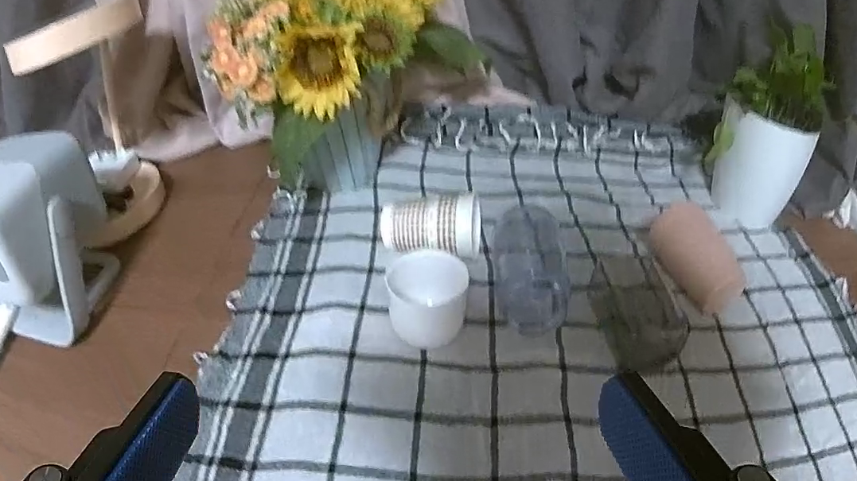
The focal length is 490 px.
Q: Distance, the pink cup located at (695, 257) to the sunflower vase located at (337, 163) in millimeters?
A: about 413 mm
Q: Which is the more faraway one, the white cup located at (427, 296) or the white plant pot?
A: the white plant pot
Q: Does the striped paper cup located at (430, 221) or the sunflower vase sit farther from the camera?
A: the sunflower vase
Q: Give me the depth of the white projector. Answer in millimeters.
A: about 319 mm
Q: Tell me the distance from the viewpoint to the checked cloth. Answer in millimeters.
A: about 334 mm
